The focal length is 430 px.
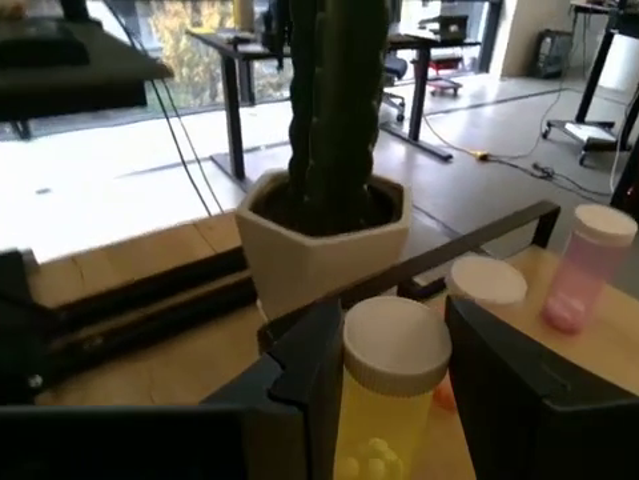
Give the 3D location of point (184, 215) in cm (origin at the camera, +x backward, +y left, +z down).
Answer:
(-229.3, 69.0, -12.7)

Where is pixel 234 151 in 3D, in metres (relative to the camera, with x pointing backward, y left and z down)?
(-2.483, 0.469, -0.499)

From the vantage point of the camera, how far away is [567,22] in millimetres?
4963

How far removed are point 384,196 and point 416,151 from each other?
2.82 m

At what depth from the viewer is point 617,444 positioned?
42 mm

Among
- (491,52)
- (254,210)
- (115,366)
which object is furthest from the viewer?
(491,52)

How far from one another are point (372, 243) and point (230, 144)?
90.29 inches

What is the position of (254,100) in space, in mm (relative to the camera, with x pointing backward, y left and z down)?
(-3670, 531, -1164)

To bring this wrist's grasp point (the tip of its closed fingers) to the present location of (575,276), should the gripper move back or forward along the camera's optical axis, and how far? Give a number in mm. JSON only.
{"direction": "forward", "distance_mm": 88}

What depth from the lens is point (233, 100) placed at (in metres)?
2.29

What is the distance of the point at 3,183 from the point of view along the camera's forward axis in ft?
8.30

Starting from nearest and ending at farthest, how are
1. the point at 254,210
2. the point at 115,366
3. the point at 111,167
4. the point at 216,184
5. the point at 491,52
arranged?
the point at 254,210 < the point at 115,366 < the point at 216,184 < the point at 111,167 < the point at 491,52

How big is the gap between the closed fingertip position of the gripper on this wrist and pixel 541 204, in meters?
0.19

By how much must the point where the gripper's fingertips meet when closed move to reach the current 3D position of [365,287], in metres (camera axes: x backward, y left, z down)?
(-0.080, 0.000, 0.002)

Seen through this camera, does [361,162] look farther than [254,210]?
No

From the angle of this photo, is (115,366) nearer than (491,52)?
Yes

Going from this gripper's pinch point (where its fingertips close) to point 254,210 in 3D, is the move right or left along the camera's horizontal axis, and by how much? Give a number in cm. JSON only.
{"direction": "left", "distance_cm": 6.8}

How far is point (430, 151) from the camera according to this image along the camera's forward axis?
300.0 centimetres

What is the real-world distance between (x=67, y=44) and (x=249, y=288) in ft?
1.54

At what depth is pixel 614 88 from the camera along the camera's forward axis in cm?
401.2

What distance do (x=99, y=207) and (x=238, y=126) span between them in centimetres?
84.3

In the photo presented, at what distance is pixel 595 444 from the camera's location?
4.6 cm

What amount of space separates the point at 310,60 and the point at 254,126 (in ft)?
10.28

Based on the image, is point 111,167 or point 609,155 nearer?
point 111,167

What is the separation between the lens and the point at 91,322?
0.40 m

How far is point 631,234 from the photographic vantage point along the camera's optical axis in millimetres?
176

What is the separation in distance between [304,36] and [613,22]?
3.32 metres
